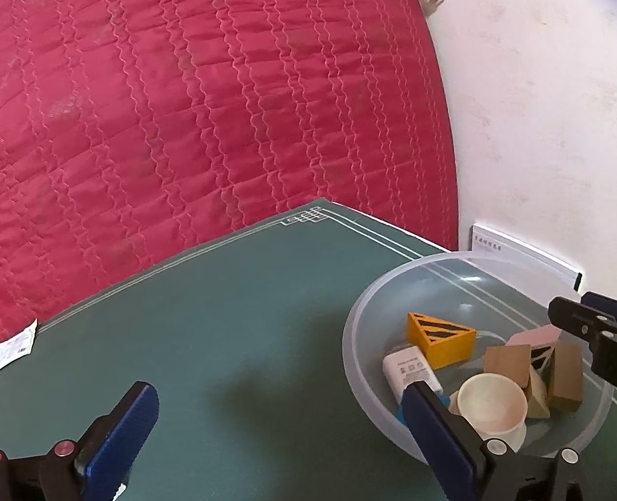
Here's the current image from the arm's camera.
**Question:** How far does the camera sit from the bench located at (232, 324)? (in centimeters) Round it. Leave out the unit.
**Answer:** 30

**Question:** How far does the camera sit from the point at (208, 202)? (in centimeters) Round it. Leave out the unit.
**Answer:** 55

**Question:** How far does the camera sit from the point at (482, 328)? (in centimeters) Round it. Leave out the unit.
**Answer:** 23

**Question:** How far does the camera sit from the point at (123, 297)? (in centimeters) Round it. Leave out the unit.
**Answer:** 42

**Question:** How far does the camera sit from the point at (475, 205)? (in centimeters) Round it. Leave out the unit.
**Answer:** 85

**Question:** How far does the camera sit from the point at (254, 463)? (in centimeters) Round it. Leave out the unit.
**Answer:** 16

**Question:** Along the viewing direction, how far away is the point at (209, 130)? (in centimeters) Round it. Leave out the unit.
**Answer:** 51

